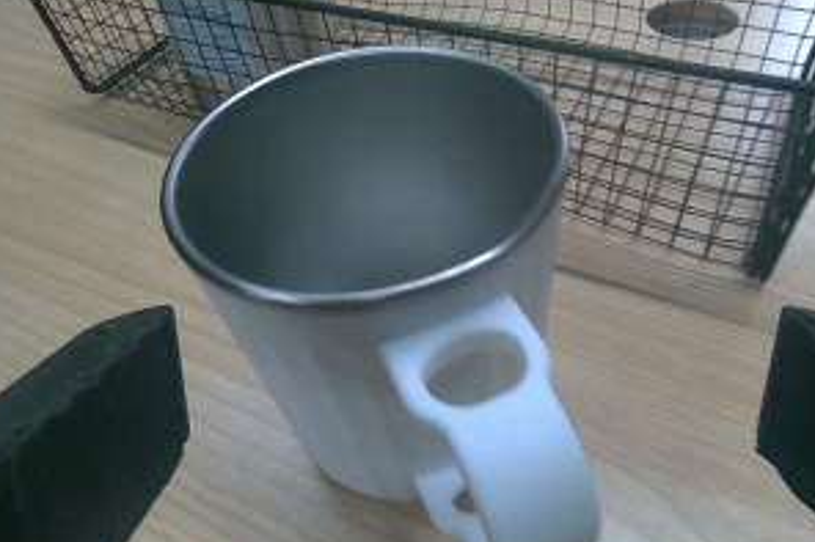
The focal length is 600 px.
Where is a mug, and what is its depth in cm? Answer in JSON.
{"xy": [373, 251], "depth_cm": 18.5}
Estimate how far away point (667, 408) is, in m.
0.189
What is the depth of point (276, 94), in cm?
15.1
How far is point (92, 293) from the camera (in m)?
0.251
